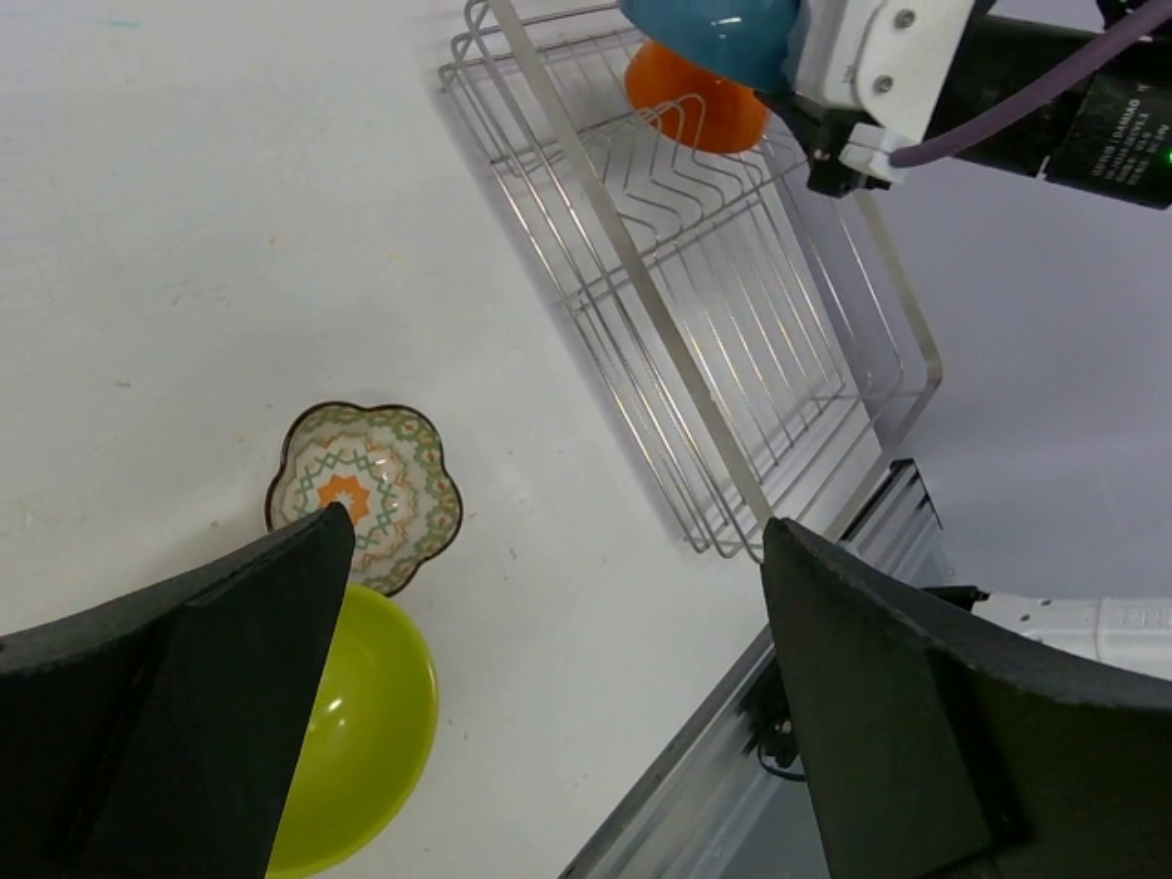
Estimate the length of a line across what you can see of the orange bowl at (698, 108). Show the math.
Physical span ≈ 11.2 cm
Opposite edges: (627, 72), (760, 138)
Span in pixels = √((760 - 627)² + (138 - 72)²) = 148 px
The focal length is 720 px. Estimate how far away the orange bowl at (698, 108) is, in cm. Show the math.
Depth = focal length · physical span / span in pixels = 720 · 11.2 / 148 = 54.5 cm
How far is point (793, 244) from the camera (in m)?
0.702
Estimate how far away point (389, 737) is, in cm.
32.0
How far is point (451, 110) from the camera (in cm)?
46.5
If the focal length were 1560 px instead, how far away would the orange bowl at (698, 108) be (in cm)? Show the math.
Depth = focal length · physical span / span in pixels = 1560 · 11.2 / 148 = 118.1 cm
